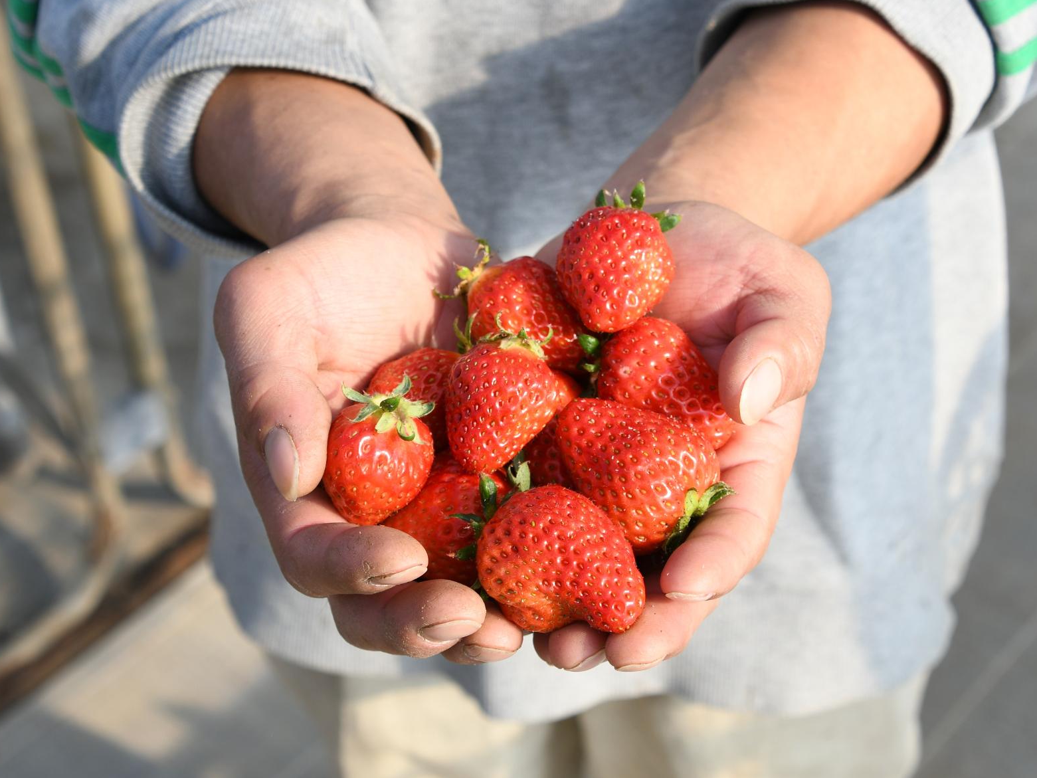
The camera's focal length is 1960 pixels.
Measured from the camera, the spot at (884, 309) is 608 millimeters away.
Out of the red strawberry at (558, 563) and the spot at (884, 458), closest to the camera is the red strawberry at (558, 563).
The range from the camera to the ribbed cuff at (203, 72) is 543 millimeters.
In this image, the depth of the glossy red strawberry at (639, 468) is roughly 509 millimeters.
